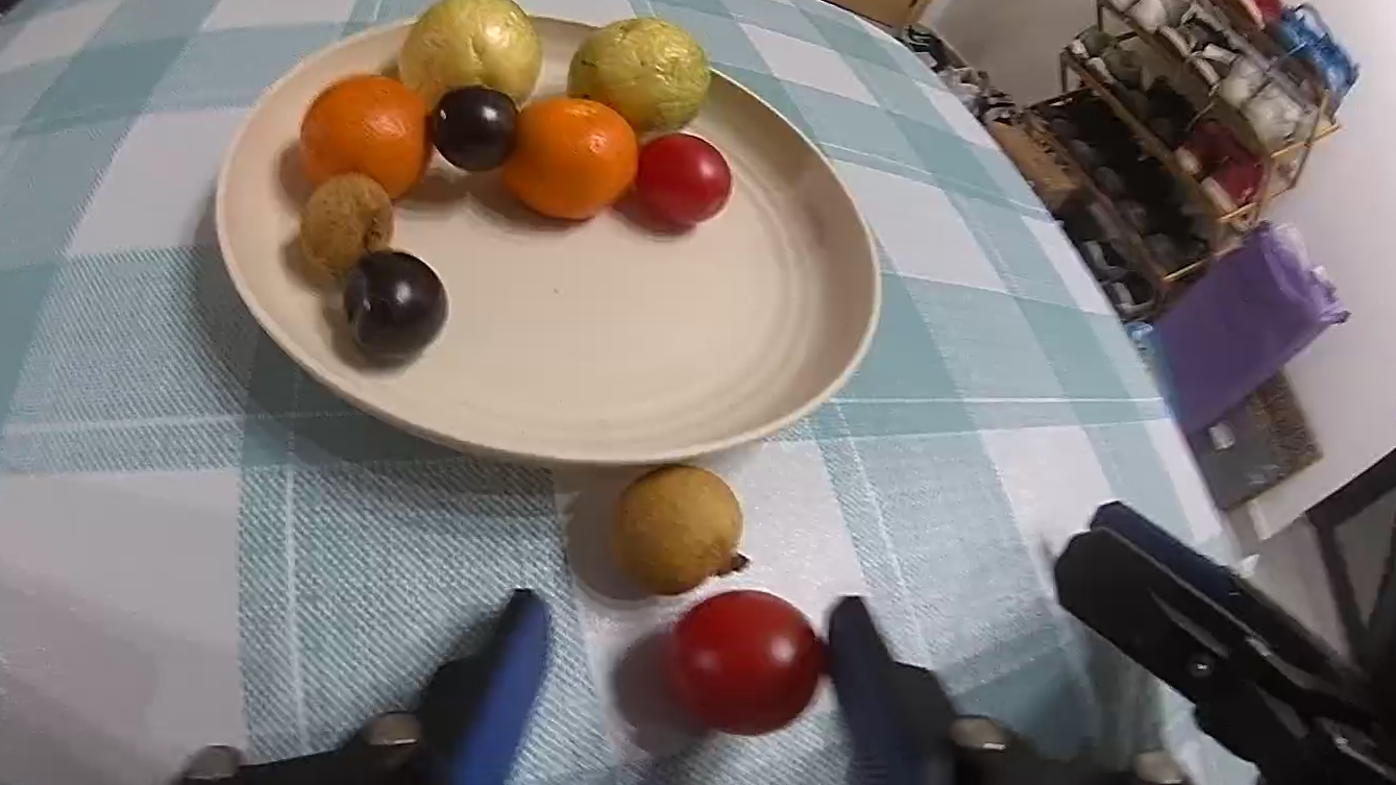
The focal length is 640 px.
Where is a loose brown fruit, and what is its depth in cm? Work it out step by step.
Location: (678, 528)
Opposite edges: (611, 530), (743, 530)
Size in pixels = 743 - 611 = 132 px
Actual size ~ 2.7 cm
Distance = focal length * actual size / size in pixels = 640 * 2.7 / 132 = 13.1 cm
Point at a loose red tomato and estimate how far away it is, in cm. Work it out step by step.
Location: (745, 661)
Opposite edges: (667, 683), (821, 642)
Size in pixels = sqrt((821 - 667)**2 + (683 - 642)**2) = 159 px
Actual size ~ 3.0 cm
Distance = focal length * actual size / size in pixels = 640 * 3.0 / 159 = 12.1 cm
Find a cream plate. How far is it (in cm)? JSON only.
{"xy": [621, 350], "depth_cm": 16.6}
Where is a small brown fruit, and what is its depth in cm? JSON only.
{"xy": [345, 226], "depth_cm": 12.7}
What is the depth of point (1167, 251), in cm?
114.2
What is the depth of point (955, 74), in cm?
160.4
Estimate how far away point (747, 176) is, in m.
0.224
